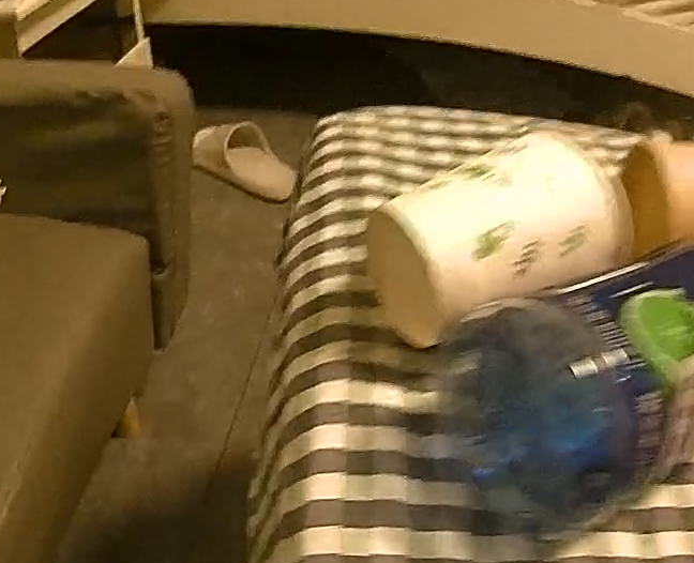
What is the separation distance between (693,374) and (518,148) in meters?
0.108

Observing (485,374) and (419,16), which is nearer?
(485,374)

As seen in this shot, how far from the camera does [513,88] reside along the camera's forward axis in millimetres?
1560

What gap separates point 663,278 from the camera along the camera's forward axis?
0.626 ft

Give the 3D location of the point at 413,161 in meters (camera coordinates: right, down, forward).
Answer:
(0.037, -0.065, 0.353)

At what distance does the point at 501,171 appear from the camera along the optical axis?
0.231m

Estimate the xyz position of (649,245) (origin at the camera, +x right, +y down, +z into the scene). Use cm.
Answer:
(12.7, -1.8, 25.4)

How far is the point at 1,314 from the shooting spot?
1.752 feet

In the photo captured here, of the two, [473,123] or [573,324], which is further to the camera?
[473,123]

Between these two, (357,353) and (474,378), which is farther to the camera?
(357,353)

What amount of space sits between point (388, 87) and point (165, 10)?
605 millimetres

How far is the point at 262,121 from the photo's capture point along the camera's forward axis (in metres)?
1.466

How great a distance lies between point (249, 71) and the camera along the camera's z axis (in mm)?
1640

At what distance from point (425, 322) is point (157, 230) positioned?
49.6 cm

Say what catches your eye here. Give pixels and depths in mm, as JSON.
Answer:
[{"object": "slipper", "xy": [244, 160], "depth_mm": 1264}]

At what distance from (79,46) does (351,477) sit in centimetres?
115.6

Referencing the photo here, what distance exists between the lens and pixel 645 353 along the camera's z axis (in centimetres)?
16.5

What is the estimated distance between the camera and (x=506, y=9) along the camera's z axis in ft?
3.890
